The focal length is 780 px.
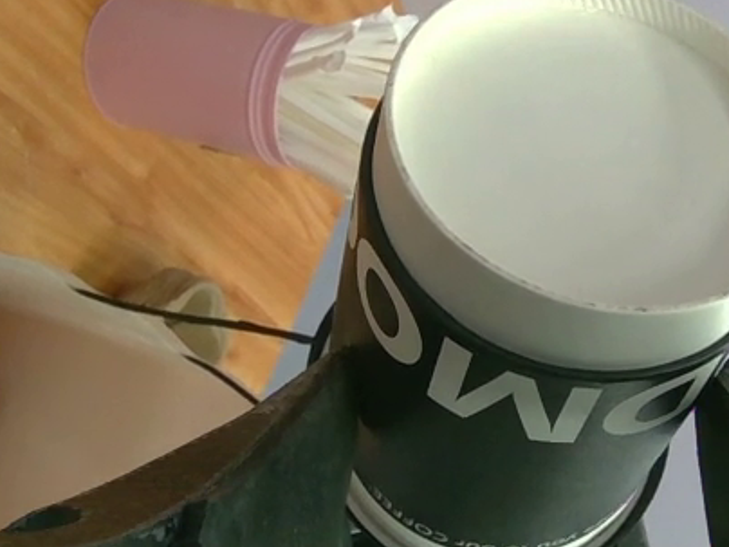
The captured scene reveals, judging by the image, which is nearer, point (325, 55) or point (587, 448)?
point (587, 448)

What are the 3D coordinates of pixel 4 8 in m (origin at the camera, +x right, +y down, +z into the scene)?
(-0.221, -0.168, 0.550)

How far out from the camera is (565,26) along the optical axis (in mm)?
119

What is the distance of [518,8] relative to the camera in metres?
0.120

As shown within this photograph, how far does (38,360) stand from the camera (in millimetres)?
424

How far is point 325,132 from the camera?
56.9 centimetres

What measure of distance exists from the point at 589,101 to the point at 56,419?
372 millimetres

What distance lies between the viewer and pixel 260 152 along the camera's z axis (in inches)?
23.14

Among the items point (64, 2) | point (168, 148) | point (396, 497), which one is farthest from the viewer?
point (168, 148)

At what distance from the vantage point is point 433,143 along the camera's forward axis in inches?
4.11

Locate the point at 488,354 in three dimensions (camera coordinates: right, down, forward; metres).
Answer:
(0.017, 0.011, 0.104)

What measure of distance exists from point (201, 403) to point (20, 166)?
30.0 centimetres

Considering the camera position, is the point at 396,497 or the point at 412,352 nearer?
the point at 412,352

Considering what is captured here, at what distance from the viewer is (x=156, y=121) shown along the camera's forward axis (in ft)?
2.035

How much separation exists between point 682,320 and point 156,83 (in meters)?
0.552

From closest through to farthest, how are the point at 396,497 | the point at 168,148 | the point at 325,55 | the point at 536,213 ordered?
the point at 536,213 → the point at 396,497 → the point at 325,55 → the point at 168,148

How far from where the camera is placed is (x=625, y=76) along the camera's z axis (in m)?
0.114

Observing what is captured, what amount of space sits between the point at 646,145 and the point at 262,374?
2.907ft

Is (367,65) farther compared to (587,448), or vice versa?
(367,65)

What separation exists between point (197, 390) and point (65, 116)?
32.2 centimetres

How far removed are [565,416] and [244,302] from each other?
2.618 ft

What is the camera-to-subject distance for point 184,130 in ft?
2.020

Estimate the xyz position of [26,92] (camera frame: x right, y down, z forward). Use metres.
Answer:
(-0.220, -0.121, 0.581)
